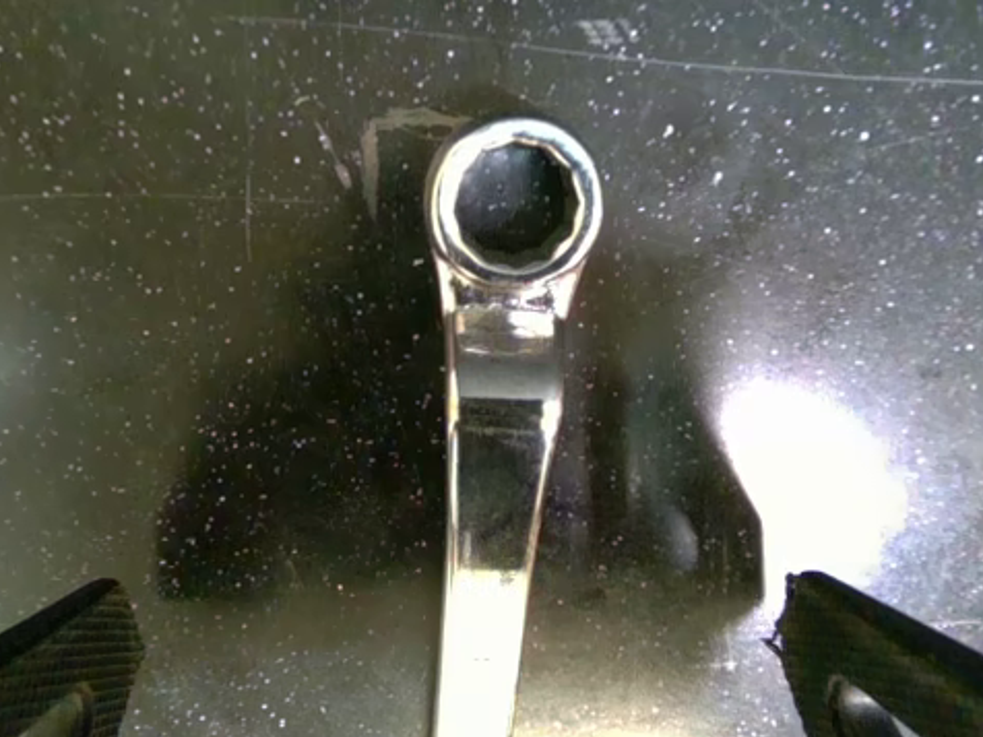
How much should the hand move up or down, in its own frame, to line up with the shiny steel wrench near (494, 475)?
Answer:
The shiny steel wrench near (494, 475) is 2.2 centimetres up.
Determine the left-right offset of the shiny steel wrench near (494, 475) from the fingertips.
Answer:
Estimate: 0.6 centimetres to the right.
